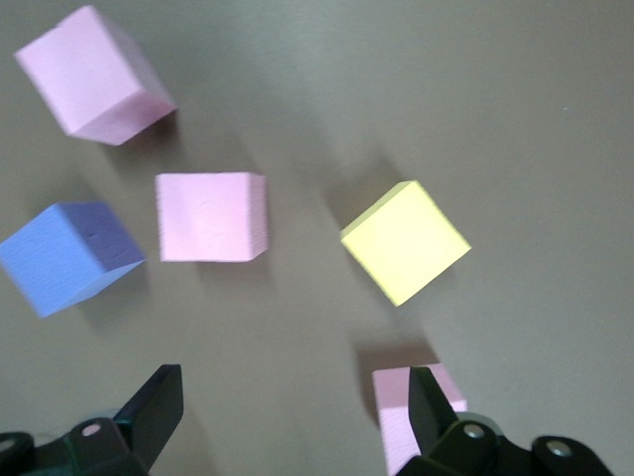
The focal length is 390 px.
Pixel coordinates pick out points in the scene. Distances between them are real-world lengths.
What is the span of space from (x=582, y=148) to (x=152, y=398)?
34.3cm

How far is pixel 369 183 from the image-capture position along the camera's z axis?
1.033ft

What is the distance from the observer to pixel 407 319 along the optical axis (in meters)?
0.325

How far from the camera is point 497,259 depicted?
316 mm

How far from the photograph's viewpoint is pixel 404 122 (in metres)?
0.309

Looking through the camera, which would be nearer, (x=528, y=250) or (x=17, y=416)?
(x=528, y=250)

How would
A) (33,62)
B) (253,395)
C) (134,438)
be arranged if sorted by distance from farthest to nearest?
(253,395)
(33,62)
(134,438)

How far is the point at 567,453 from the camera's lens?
0.302ft

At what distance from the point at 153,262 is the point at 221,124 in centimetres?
13.0

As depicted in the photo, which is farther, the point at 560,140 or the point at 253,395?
the point at 253,395

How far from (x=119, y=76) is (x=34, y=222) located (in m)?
0.118

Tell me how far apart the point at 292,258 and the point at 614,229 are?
264mm

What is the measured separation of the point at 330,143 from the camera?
31.3 cm

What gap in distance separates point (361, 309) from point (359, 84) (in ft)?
0.603

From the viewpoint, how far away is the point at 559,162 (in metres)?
0.306

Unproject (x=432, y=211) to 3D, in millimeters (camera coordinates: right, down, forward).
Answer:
(76, -17, 255)

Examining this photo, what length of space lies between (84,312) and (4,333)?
78mm

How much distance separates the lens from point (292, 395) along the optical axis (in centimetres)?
33.7

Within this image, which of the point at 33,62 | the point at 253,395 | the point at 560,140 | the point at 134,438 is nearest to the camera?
the point at 134,438

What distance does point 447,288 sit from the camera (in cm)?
32.1

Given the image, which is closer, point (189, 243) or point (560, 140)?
point (189, 243)

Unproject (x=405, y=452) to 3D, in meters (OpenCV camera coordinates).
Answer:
(0.063, 0.153, 0.272)

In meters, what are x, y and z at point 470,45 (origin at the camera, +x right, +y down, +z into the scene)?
(0.120, -0.151, 0.300)
